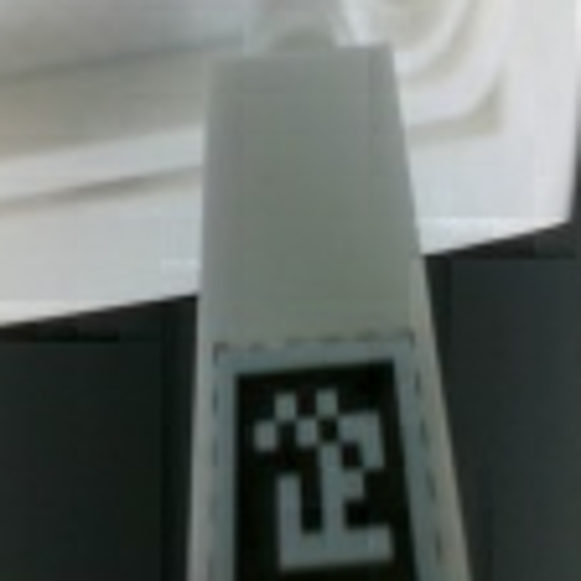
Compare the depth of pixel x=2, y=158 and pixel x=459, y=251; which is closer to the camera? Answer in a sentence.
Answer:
Looking at pixel x=2, y=158 and pixel x=459, y=251, the camera sits closer to pixel x=2, y=158.
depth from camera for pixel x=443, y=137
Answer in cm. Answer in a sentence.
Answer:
Seen from the camera, pixel x=443, y=137 lies at a depth of 21.9 centimetres.
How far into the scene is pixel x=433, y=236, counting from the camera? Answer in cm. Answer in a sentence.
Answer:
Pixel x=433, y=236 has a depth from the camera of 22.7 centimetres.
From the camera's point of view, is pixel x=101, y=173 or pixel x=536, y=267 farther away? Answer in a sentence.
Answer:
Of the two, pixel x=536, y=267 and pixel x=101, y=173, the farther is pixel x=536, y=267.
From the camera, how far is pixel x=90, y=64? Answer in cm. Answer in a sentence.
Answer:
In camera coordinates, pixel x=90, y=64 has a depth of 23.3 centimetres.
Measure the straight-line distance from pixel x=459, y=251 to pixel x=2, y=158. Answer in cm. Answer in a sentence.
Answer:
Measured in 3D, the distance from pixel x=459, y=251 to pixel x=2, y=158 is 13.9 centimetres.
